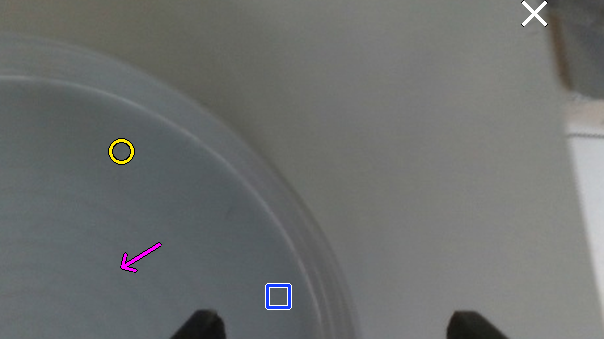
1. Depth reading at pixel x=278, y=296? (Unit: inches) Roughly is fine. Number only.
7
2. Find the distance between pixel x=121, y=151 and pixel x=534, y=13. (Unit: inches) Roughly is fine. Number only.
5
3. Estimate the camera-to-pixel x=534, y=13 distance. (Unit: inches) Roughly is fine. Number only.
6
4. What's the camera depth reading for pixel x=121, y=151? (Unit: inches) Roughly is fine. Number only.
6
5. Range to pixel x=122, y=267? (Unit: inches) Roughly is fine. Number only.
7
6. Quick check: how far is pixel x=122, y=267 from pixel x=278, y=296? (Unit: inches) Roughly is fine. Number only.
2
